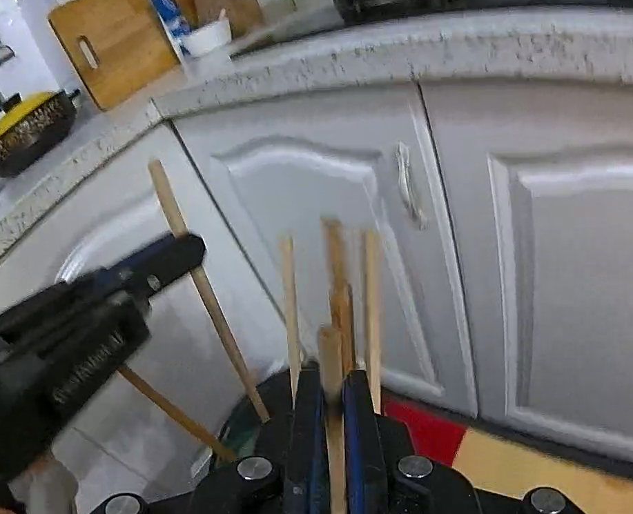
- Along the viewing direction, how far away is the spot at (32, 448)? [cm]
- 9.2cm
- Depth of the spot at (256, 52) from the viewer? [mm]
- 544mm
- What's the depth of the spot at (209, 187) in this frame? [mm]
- 749mm
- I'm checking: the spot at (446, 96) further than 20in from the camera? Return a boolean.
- false
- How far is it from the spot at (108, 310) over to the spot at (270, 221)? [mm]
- 593mm
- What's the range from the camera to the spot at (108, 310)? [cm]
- 12.8cm
